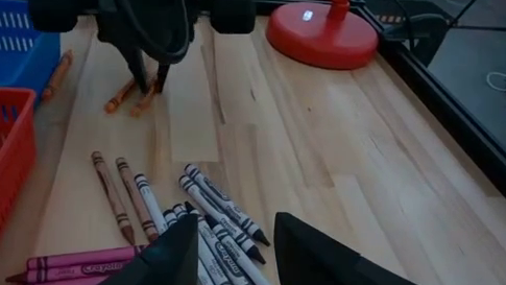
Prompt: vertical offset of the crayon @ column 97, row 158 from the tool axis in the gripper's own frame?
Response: Go 33 mm down.

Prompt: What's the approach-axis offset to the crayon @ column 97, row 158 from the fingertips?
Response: It's 168 mm.

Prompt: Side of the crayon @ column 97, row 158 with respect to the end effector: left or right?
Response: That's left.

